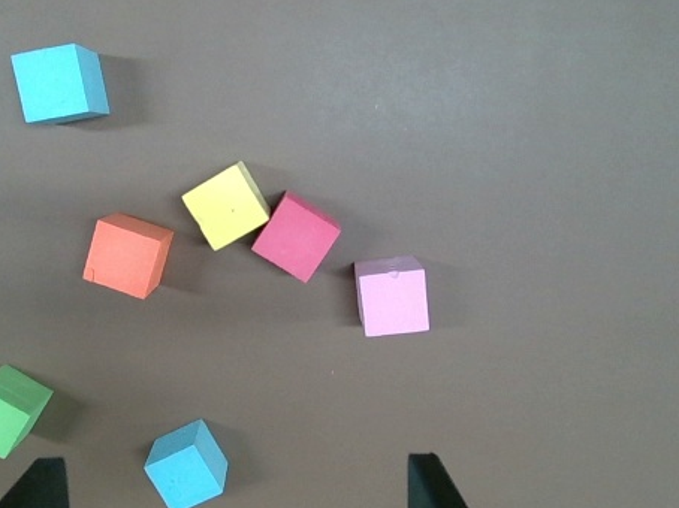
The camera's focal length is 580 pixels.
Which edge of the image, left or right, should be trimmed inward to remove the purple block at <391, 286> while keeping the yellow block at <229, 208>?
(a) right (b) left
Answer: (a) right
If a scanner bar swept this photo starting at its right side, which would it pass over later, the purple block at <391, 286> or the orange block at <129, 245>?
(a) the orange block (b) the purple block
Answer: (a) the orange block
